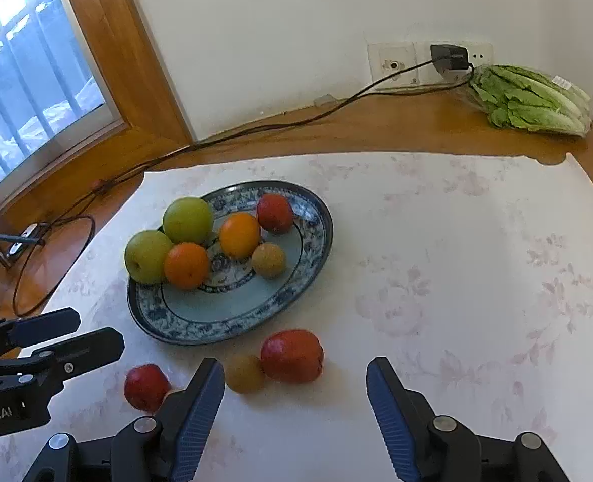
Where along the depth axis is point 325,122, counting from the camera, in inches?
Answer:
17.4 inches
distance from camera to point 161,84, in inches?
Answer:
16.8 inches
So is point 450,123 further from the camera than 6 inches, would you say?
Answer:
yes
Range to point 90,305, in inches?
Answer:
10.1 inches
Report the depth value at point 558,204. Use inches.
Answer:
8.3 inches
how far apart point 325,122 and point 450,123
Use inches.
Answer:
7.2 inches
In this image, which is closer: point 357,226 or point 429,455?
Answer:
point 429,455
